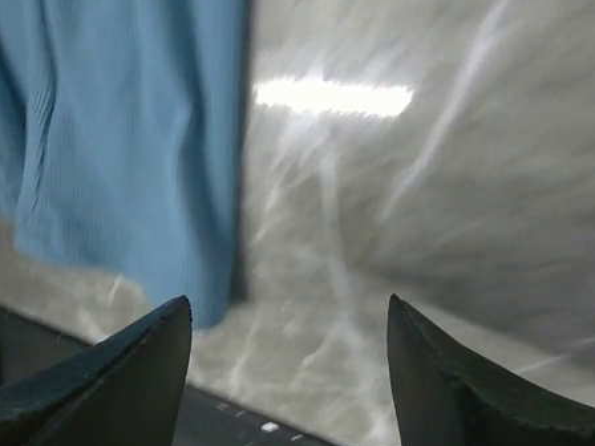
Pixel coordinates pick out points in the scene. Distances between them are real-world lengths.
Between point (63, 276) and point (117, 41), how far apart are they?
137 millimetres

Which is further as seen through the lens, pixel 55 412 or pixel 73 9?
pixel 73 9

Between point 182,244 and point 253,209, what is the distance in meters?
0.028

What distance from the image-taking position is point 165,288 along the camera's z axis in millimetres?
195

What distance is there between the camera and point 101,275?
0.241m

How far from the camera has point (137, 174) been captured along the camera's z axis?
0.598 ft

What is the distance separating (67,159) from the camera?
0.639 feet

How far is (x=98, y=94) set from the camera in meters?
0.177

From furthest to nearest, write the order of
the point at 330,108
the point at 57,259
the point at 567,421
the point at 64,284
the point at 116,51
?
the point at 64,284, the point at 57,259, the point at 116,51, the point at 330,108, the point at 567,421

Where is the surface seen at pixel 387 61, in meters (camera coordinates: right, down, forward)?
(0.022, -0.040, 0.132)

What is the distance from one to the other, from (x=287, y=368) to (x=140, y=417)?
4.11 inches

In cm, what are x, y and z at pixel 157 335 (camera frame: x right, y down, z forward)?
(-3.1, 2.5, 11.5)

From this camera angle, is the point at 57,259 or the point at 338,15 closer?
the point at 338,15

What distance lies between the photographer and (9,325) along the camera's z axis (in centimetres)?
31.2

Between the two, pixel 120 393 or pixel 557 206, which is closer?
pixel 120 393

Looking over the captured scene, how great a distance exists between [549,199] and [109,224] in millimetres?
153

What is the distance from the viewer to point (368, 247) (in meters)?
0.159

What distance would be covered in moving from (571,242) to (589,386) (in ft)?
0.147

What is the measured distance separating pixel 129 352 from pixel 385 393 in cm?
10.8

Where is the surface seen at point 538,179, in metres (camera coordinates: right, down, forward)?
(0.058, -0.010, 0.125)

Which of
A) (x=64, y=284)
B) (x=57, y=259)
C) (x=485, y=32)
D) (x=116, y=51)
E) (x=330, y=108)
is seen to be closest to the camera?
(x=485, y=32)

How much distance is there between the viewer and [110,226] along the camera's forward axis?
0.660ft

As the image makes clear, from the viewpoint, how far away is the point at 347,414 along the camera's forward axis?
0.196 m
